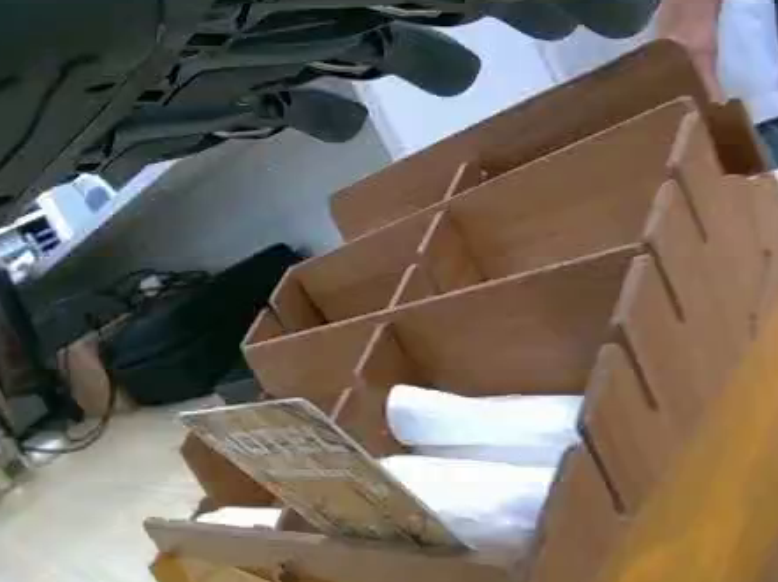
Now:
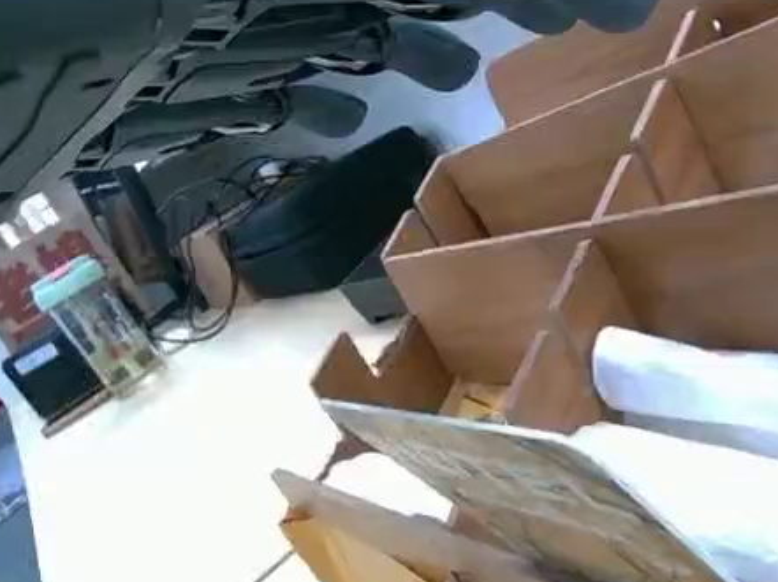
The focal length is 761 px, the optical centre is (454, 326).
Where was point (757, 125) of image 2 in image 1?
[504, 244]
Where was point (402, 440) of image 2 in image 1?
[228, 433]
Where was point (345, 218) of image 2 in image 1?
[223, 328]
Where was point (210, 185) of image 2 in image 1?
[91, 297]
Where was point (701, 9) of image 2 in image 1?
[469, 163]
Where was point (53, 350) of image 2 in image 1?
out of view
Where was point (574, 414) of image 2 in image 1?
[375, 448]
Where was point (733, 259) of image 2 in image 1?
[472, 332]
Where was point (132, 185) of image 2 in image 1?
[8, 298]
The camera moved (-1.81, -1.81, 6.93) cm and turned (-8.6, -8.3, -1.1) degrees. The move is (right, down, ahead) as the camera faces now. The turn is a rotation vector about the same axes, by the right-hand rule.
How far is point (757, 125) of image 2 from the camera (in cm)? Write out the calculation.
In image 1: (504, 244)
Lens distortion: small
Corrected for the turn = (504, 244) rotated by (8.6, 8.3, 1.1) degrees = (623, 125)
Disparity in x = 623 - 757 = -134 px
Pixels from centre = 623 - 454 = 169 px
Depth = (focal length * move right - pixels from centre * move ahead) / disparity = (761 * (-1.81) - 169 * 6.93) / (-134) = (-1377.41 - 1171.17) / (-134) = -2548.58 / (-134) = 19.0 cm
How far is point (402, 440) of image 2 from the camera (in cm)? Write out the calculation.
In image 1: (228, 433)
Lens distortion: small
Corrected for the turn = (228, 433) rotated by (8.6, 8.3, 1.1) degrees = (345, 313)
Disparity in y = 313 - 440 = -127 px
Pixels from centre = 313 - 326 = -13 px
Depth = (focal length * move down - pixels from centre * move ahead) / disparity = (761 * (-1.81) - (-13) * 6.93) / (-127) = (-1377.41 - (-90.09)) / (-127) = -1287.32 / (-127) = 10.1 cm
